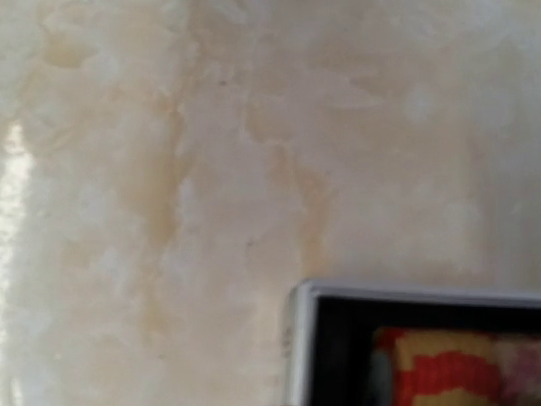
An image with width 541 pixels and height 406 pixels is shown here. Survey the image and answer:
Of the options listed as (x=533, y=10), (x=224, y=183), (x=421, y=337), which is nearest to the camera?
(x=421, y=337)

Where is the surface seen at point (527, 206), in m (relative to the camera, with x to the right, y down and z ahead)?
(0.096, 0.001, 0.183)

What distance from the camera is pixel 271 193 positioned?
0.174 metres

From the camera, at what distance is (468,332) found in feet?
0.435

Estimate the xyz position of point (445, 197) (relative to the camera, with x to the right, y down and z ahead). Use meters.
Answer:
(0.062, -0.002, 0.180)

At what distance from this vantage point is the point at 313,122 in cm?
18.4

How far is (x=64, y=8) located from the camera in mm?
190

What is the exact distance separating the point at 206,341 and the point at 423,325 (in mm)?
66

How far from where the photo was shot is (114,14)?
19.1 centimetres

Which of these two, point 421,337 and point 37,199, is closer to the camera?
point 421,337

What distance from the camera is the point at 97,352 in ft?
0.503

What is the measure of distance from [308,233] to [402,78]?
73mm

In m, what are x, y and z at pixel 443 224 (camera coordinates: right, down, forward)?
(0.061, 0.008, 0.177)

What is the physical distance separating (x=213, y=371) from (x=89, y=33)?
13.2cm

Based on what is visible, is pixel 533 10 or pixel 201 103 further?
pixel 533 10

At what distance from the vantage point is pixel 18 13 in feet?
0.617

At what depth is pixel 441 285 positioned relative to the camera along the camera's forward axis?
6.71 inches

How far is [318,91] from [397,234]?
0.059 metres

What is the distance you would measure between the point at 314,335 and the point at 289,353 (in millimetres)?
15

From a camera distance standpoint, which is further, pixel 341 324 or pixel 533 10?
pixel 533 10

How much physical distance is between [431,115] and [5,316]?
0.540 feet

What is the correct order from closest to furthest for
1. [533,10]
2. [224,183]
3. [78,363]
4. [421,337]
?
[421,337] → [78,363] → [224,183] → [533,10]

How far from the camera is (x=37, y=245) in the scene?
0.162m
